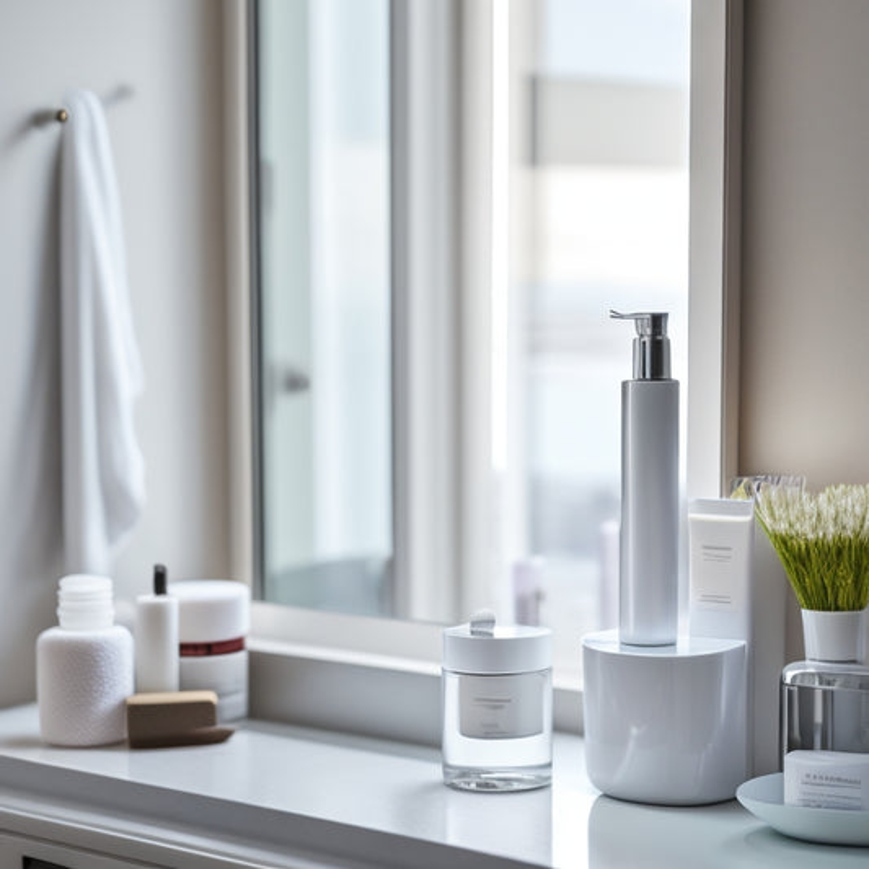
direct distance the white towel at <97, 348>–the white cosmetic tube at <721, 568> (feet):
1.7
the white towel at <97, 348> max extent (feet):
1.2
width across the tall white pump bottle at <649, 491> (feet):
0.1
